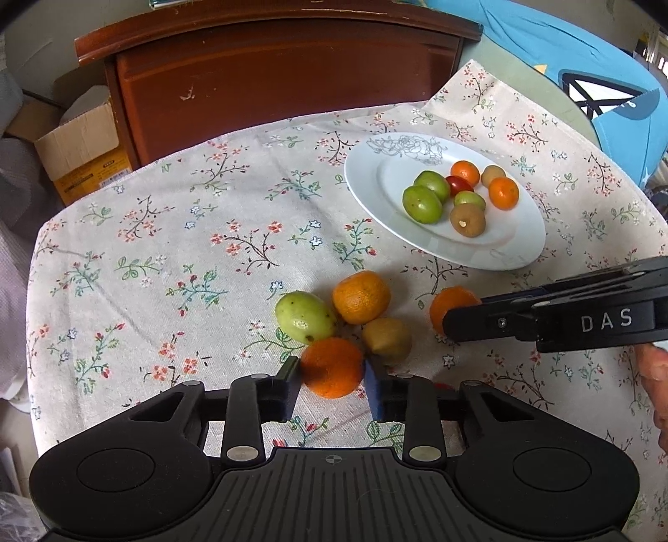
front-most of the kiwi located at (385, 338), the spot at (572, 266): the kiwi located at (385, 338)
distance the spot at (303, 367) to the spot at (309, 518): 100mm
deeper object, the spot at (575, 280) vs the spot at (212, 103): the spot at (212, 103)
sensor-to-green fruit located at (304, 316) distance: 164mm
